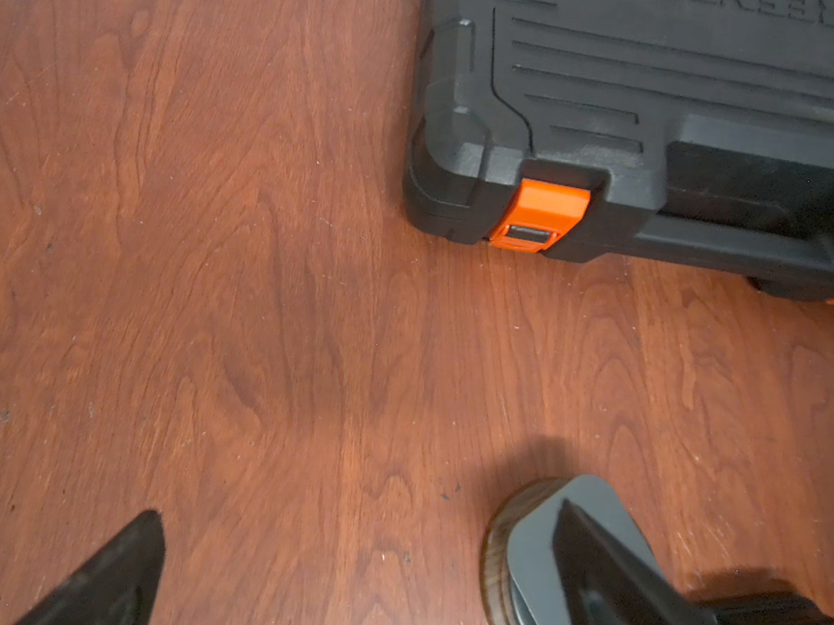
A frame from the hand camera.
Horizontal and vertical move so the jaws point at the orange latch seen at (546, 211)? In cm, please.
right by 9.7, then up by 3.0
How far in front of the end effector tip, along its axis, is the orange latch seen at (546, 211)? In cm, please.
14.5
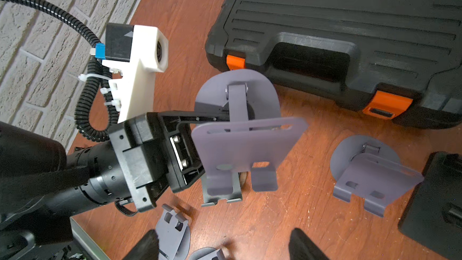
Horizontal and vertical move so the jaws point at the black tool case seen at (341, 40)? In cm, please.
right by 15.5, then up by 8.8
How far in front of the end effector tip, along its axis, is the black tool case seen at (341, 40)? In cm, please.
20.8
